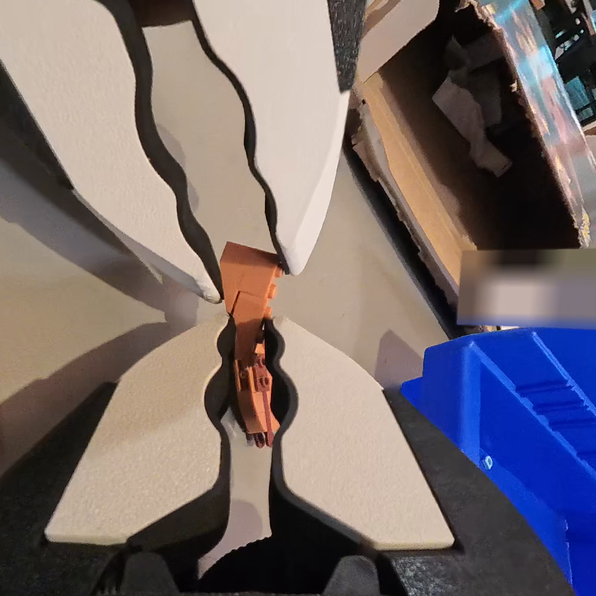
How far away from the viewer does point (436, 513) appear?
0.221ft

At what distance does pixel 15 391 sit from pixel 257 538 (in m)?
0.106

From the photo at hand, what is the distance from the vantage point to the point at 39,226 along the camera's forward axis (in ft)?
0.435

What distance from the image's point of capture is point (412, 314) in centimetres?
29.7

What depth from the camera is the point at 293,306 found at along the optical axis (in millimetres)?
212

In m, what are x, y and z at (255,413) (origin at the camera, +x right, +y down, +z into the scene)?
(-0.017, 0.046, 0.154)

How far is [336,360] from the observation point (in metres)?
0.106

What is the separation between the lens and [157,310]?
0.507 feet

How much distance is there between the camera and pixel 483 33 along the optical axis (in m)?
0.464

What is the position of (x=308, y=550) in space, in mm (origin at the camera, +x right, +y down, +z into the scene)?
(2, 45, 68)

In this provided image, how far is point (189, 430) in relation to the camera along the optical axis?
78mm

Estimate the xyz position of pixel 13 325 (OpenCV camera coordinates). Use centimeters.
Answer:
(-8.8, 0.9, 11.7)

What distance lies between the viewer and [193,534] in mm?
64

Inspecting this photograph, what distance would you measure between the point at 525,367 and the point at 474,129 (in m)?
0.305
